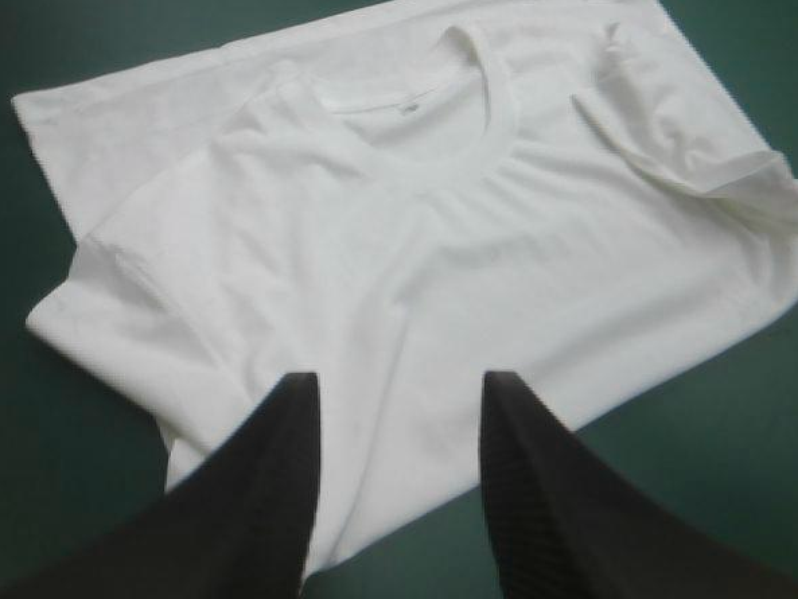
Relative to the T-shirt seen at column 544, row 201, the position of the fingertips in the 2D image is lower.
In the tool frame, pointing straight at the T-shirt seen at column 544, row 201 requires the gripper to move down.
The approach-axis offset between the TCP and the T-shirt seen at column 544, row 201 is 14.5 inches.
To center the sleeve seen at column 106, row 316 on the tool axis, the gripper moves 6.7 inches left and 4.2 inches down.
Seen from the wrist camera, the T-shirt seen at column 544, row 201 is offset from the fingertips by 4.3 inches right.
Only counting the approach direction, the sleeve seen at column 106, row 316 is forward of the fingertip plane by 9.8 inches.
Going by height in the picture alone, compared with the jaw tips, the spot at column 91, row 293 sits higher.
